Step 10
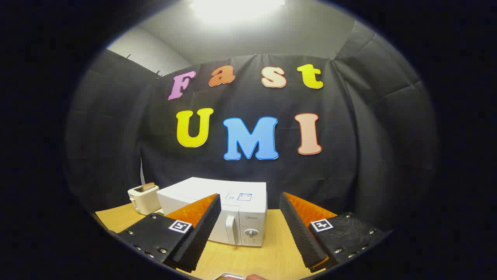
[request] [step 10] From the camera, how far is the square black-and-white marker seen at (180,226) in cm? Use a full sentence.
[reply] Measured from the camera, the square black-and-white marker seen at (180,226) is 6.5 cm away.
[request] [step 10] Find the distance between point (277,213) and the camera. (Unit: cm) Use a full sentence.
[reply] In camera coordinates, point (277,213) has a depth of 59.1 cm.
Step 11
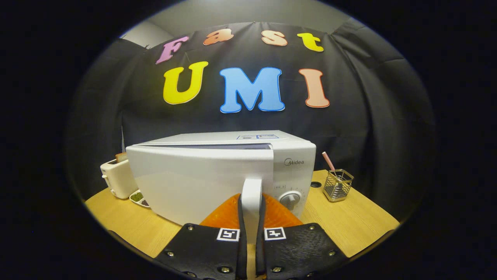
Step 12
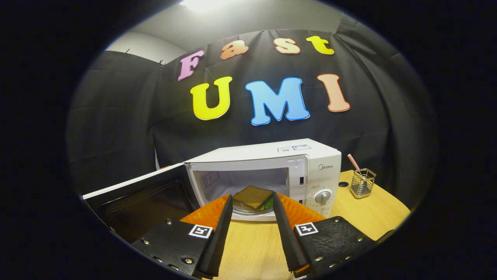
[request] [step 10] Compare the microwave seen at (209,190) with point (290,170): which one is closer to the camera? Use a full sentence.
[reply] Between point (290,170) and the microwave seen at (209,190), the nearer to the camera turns out to be the microwave seen at (209,190).
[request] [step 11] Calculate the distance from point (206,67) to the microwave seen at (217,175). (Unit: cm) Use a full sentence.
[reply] The distance from point (206,67) to the microwave seen at (217,175) is 72.3 cm.
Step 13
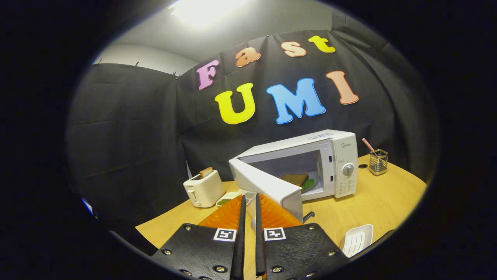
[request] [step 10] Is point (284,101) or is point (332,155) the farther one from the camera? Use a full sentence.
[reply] Comparing how far point (284,101) and point (332,155) are from the camera, the farther is point (284,101).
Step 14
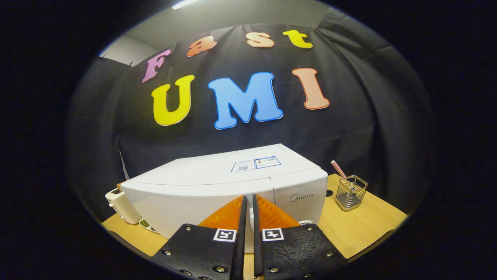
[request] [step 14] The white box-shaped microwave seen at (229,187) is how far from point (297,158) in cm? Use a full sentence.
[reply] Going straight from point (297,158) to the white box-shaped microwave seen at (229,187) covers 12.4 cm.
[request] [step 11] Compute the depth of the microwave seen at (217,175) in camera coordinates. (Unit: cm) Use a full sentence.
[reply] As far as I can tell, the microwave seen at (217,175) is 15.6 cm from the camera.
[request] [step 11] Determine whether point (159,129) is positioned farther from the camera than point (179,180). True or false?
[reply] True
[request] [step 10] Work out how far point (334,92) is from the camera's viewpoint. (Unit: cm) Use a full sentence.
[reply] Point (334,92) is at a depth of 67.0 cm.
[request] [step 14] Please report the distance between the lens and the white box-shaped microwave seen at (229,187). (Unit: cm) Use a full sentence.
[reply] The white box-shaped microwave seen at (229,187) has a depth from the camera of 14.4 cm.
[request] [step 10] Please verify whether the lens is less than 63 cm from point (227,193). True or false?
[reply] True
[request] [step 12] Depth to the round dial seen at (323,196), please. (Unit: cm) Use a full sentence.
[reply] As far as I can tell, the round dial seen at (323,196) is 21.8 cm from the camera.
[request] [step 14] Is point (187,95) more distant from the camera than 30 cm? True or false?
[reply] True
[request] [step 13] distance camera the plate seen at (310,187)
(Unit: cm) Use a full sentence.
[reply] The plate seen at (310,187) appears at a camera distance of 40.6 cm.
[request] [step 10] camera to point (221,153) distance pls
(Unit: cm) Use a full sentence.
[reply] From where the picture was taken, point (221,153) is about 76.3 cm away.
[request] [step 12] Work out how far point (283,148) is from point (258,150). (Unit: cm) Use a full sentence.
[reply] The direct distance between point (283,148) and point (258,150) works out to 7.4 cm.
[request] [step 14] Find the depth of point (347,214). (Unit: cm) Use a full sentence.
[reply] Seen from the camera, point (347,214) lies at a depth of 23.2 cm.
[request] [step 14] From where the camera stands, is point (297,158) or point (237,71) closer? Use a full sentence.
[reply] In the comparison between point (297,158) and point (237,71), the closer to the camera is point (297,158).
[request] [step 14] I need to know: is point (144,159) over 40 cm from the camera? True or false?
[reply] True
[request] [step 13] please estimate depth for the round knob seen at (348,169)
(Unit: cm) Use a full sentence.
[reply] The camera sees the round knob seen at (348,169) at a depth of 28.8 cm.
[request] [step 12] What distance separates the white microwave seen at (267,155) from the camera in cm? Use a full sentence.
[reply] The white microwave seen at (267,155) is at a depth of 27.5 cm.
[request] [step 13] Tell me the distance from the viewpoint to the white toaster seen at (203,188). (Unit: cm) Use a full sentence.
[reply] The distance between the lens and the white toaster seen at (203,188) is 49.8 cm.
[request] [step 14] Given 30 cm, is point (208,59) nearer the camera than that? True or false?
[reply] False
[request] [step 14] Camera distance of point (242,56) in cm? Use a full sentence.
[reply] The z-distance from the camera to point (242,56) is 54.0 cm.
